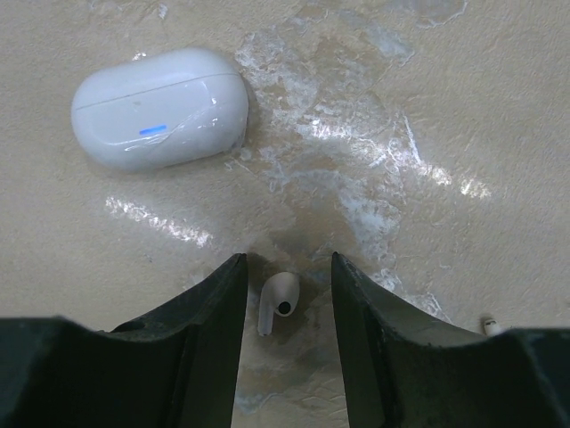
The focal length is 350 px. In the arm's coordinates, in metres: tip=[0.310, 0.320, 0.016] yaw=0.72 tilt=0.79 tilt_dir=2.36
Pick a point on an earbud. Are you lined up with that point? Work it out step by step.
Earbud: at (280, 292)
Spot straight below the gripper: (289, 259)
Gap right in the picture ~ -0.003 m
Gap up in the picture ~ -0.012 m
Picture right, in the arm's axes = (cos(yaw), sin(yaw)) = (cos(0.72), sin(0.72)) = (0.752, 0.659)
Picture up, in the arm's axes = (-sin(yaw), cos(yaw)) = (-0.659, 0.752)
Move = gap right * picture right + gap up * picture up = -0.003 * (0.752, 0.659) + (-0.012) * (-0.659, 0.752) = (0.006, -0.011) m
Goal = tip + move = (0.310, 0.320) + (0.006, -0.011) = (0.316, 0.309) m
Length of the move = sqrt(0.006**2 + (-0.011)**2) = 0.013 m
Lined up (within 0.02 m)? 0.013 < 0.02, so yes
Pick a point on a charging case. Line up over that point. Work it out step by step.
Charging case: at (173, 107)
Spot straight below the gripper: (289, 259)
Gap right in the picture ~ -0.039 m
Gap up in the picture ~ 0.059 m
Picture right, in the arm's axes = (cos(yaw), sin(yaw)) = (cos(0.72), sin(0.72)) = (0.752, 0.659)
Picture up, in the arm's axes = (-sin(yaw), cos(yaw)) = (-0.659, 0.752)
Move = gap right * picture right + gap up * picture up = -0.039 * (0.752, 0.659) + 0.059 * (-0.659, 0.752) = (-0.068, 0.019) m
Goal = tip + move = (0.310, 0.320) + (-0.068, 0.019) = (0.242, 0.339) m
Length of the move = sqrt((-0.068)**2 + 0.019**2) = 0.071 m
Lined up before the move (within 0.02 m)? 0.071 >= 0.02, so no
